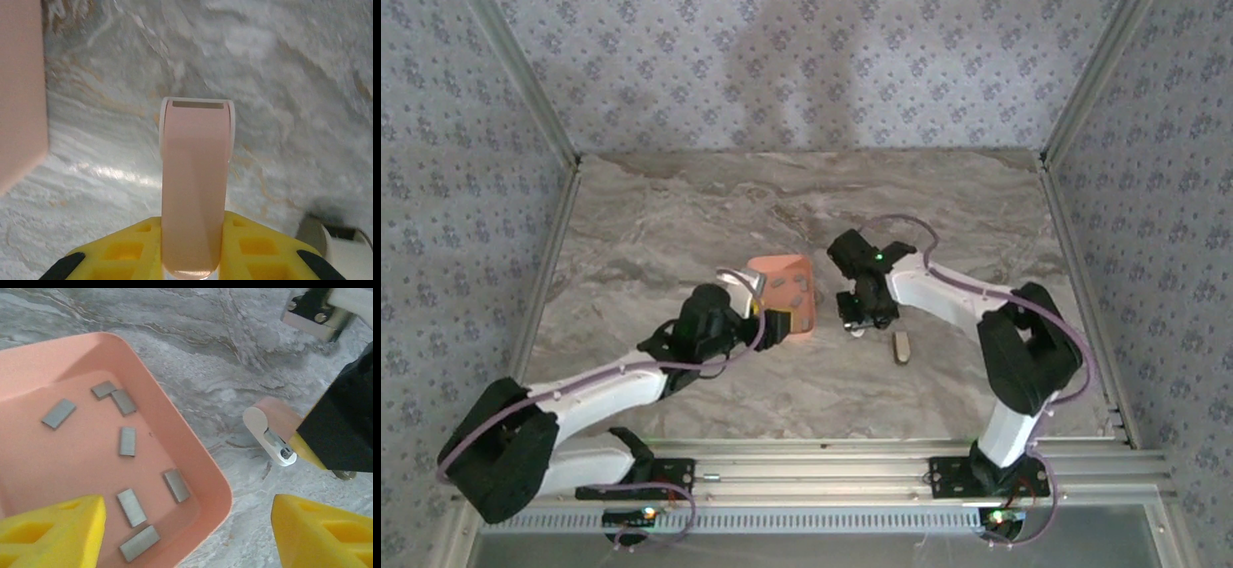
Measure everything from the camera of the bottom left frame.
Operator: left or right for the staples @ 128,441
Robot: Left
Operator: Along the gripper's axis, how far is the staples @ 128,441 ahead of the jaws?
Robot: 11.3 cm
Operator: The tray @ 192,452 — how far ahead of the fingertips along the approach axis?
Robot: 9.6 cm
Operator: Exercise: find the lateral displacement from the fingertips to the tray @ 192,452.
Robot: 0.3 cm right
